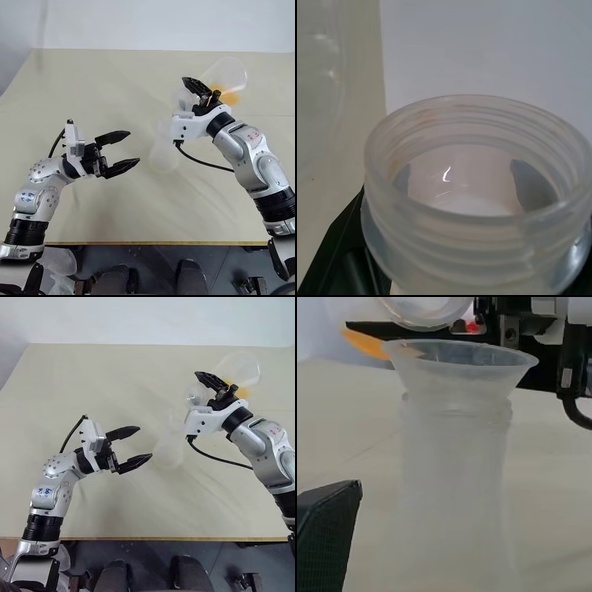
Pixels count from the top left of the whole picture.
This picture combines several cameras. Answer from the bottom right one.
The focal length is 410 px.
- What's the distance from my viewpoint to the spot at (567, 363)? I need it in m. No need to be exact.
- Estimated at 0.21m.
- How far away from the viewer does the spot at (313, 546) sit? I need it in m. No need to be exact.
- About 0.07m.
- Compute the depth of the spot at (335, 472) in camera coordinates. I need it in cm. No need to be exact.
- Around 40cm.
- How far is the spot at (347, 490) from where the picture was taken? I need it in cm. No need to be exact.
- Close to 9cm.
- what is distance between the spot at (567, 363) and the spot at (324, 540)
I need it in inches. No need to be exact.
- Straight line: 7in.
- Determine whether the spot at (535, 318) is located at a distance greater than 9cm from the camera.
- Yep
